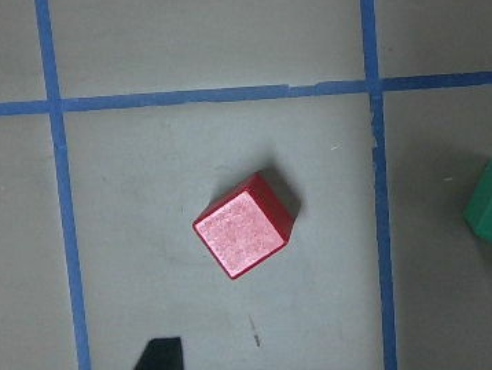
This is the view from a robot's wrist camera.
Compute the distance between the fingertips and the red block. Answer in metres. Roughly is fine. Reply in plain English.
Answer: It measures 0.28 metres.
